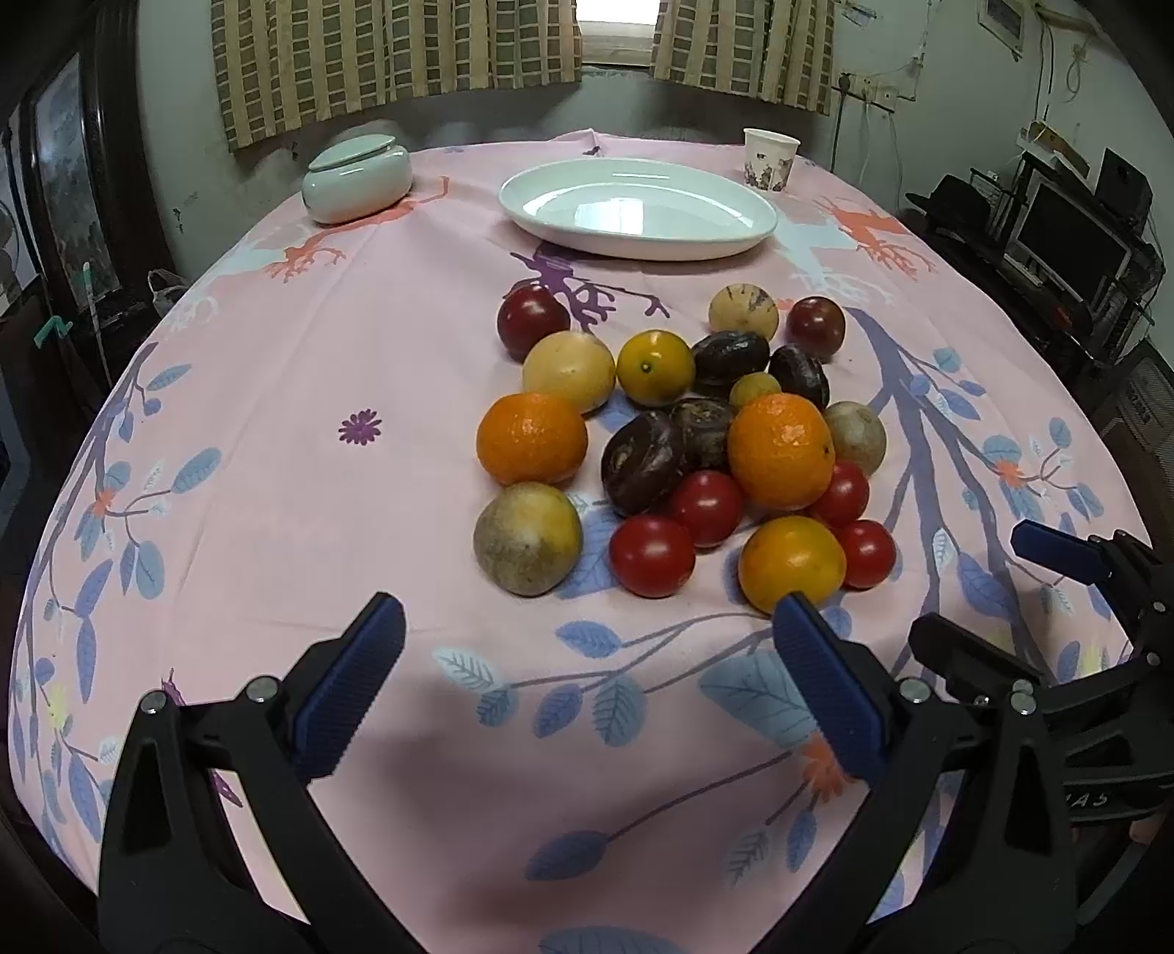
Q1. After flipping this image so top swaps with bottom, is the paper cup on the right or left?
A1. right

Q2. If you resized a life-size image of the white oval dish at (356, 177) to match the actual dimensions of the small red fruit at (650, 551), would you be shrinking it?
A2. yes

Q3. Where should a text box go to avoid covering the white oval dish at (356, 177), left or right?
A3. right

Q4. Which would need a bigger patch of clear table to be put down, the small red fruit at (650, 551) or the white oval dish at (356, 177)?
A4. the white oval dish

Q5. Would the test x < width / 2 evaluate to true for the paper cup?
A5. no

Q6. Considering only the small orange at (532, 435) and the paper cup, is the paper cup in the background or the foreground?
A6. the background

